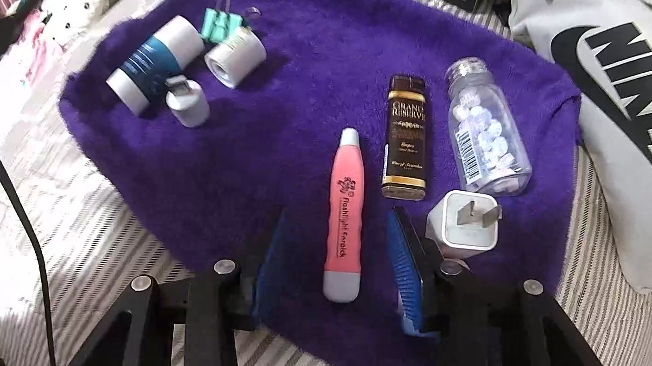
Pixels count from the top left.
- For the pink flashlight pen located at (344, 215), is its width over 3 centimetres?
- No
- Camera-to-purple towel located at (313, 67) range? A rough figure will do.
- Approx. 19 centimetres
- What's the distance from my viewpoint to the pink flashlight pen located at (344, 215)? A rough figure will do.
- Approx. 13 centimetres
